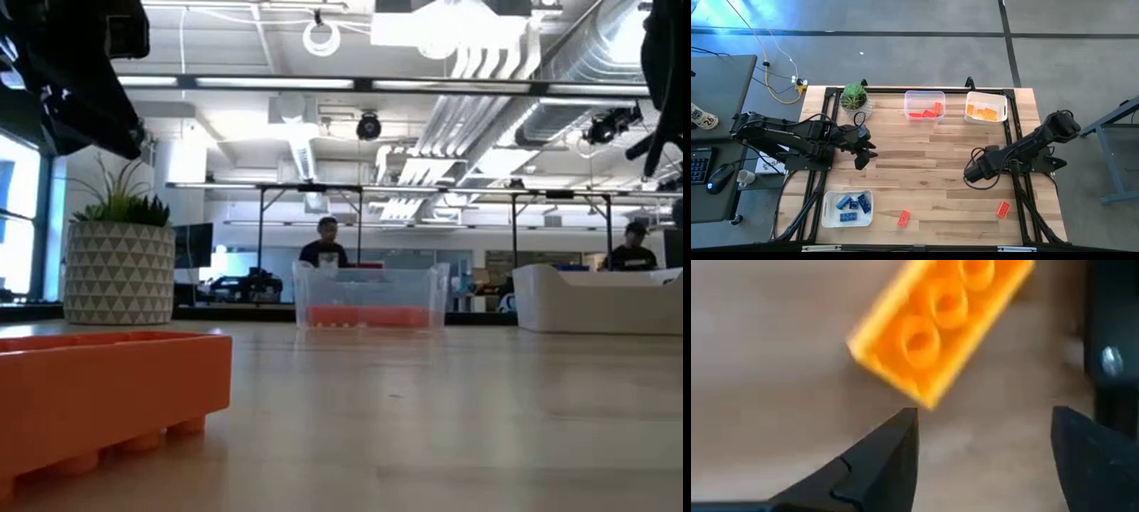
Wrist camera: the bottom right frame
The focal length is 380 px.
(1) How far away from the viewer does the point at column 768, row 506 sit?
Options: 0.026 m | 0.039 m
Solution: 0.039 m
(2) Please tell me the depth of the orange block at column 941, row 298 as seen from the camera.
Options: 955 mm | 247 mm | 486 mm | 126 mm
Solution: 126 mm
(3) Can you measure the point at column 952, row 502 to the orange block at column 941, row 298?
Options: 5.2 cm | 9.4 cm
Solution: 9.4 cm
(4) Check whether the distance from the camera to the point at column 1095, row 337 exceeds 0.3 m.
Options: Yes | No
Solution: No
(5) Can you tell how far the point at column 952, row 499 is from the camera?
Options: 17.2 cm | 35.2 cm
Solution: 17.2 cm
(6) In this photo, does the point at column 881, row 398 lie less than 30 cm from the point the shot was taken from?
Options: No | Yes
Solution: Yes
